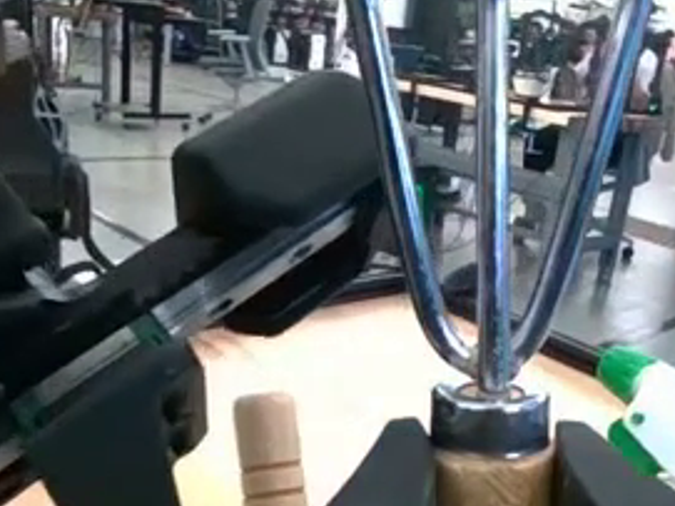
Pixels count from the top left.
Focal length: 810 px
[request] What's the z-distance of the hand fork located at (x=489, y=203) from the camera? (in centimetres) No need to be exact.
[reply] 10 centimetres
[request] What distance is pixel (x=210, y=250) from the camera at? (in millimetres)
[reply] 163 millimetres
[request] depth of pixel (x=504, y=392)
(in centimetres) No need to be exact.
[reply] 10 centimetres
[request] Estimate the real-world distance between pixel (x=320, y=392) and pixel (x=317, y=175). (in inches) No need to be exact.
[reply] 17 inches
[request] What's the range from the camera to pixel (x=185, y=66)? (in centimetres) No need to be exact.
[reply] 525 centimetres
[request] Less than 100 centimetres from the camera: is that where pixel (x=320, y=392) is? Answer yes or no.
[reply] yes
